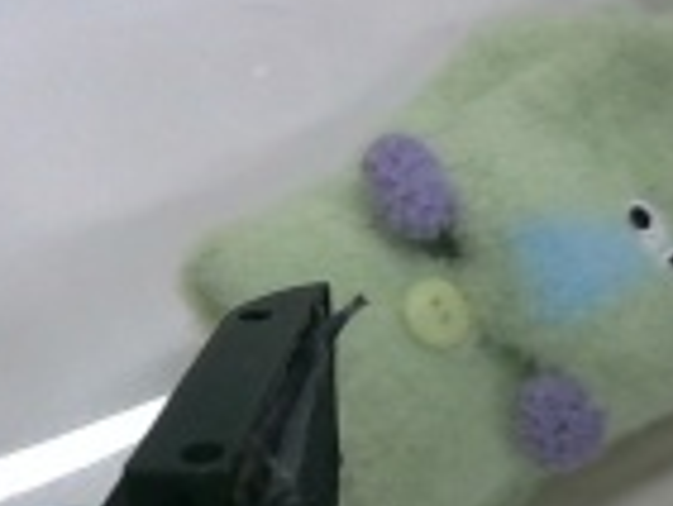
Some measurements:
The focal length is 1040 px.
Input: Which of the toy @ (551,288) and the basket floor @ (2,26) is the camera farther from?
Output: the basket floor
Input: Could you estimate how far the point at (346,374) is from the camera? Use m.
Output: 0.157 m
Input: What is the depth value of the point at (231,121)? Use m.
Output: 0.220 m
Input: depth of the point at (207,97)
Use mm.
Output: 222 mm
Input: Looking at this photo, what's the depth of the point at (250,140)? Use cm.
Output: 21.9 cm
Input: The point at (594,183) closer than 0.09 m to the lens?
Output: no
